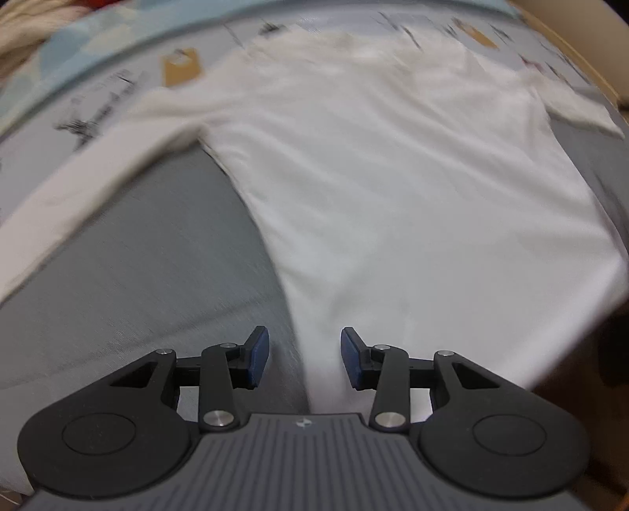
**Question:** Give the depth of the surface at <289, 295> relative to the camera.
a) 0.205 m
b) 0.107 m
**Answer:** a)

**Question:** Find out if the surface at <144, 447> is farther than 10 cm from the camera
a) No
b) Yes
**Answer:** a)

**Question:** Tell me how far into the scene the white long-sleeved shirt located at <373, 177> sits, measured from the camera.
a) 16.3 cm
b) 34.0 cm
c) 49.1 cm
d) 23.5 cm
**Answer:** d)

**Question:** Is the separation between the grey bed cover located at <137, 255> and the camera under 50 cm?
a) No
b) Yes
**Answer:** b)

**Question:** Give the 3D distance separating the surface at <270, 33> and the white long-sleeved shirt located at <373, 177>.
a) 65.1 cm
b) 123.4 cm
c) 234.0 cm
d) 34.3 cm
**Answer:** d)

